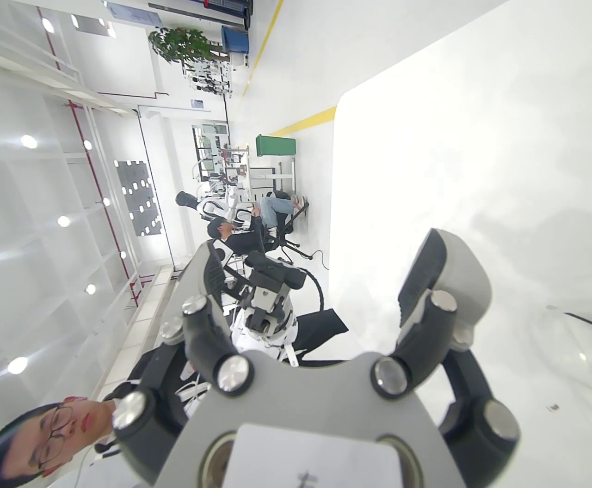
From where the picture was taken, the spot at column 201, row 322 is about 0.07 m away.
Looking at the spot at column 299, row 145 and the spot at column 148, row 134, the one further back is the spot at column 148, row 134.
Between the spot at column 196, row 181 and the spot at column 328, row 137, the nearer to the camera turns out to be the spot at column 328, row 137.
Of the spot at column 440, row 356 and the spot at column 120, row 237, the one farther from the camera is the spot at column 120, row 237.
The real-world distance between the spot at column 201, row 322 and the spot at column 148, row 134 is approximately 7.24 m.
